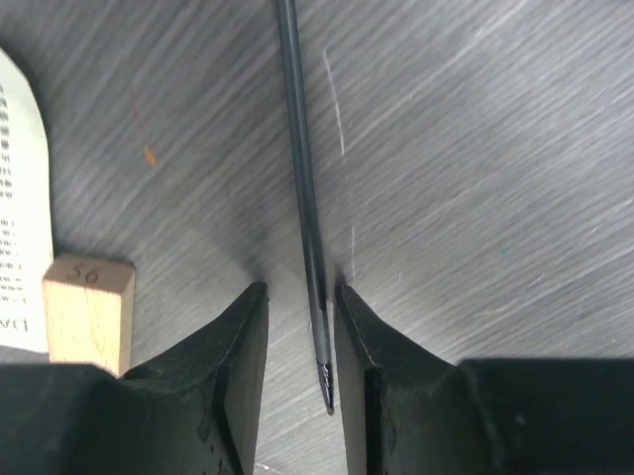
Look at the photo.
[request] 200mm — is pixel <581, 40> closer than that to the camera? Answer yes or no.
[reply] Yes.
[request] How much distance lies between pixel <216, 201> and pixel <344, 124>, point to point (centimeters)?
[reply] Estimated: 4.4cm.
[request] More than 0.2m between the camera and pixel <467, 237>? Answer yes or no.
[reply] No.
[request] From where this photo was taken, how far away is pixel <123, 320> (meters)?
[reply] Maybe 0.142m.
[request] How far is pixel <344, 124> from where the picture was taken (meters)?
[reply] Roughly 0.118m.
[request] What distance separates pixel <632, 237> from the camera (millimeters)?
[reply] I'd say 141mm.
